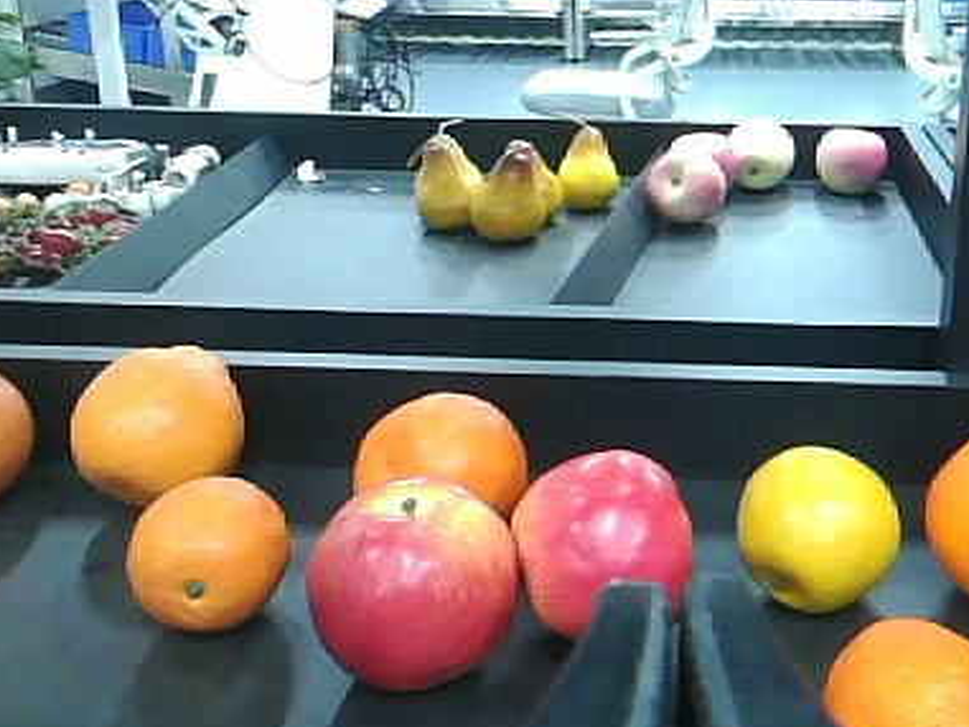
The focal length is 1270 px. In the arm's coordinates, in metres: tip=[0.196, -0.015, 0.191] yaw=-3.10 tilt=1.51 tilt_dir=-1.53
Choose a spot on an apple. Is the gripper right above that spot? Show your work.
Apple: pixel (413, 565)
Spot straight below the gripper: below the image
Gap right in the image ≈ -0.092 m
Gap up in the image ≈ 0.367 m
Image right, in the arm's axes = (cos(yaw), sin(yaw)) = (cos(-3.10), sin(-3.10)) = (-0.999, -0.042)
Image up, in the arm's axes = (-sin(yaw), cos(yaw)) = (0.042, -0.999)
Move = gap right × image right + gap up × image up = -0.092 × (-0.999, -0.042) + 0.367 × (0.042, -0.999) = (0.107, -0.363) m
Target = tip + move = (0.196, -0.015) + (0.107, -0.363) = (0.303, -0.378) m
Distance to move = √(0.107² + (-0.363)²) = 0.378 m
Lined up (within 0.02 m)? 0.378 ≥ 0.02, so no
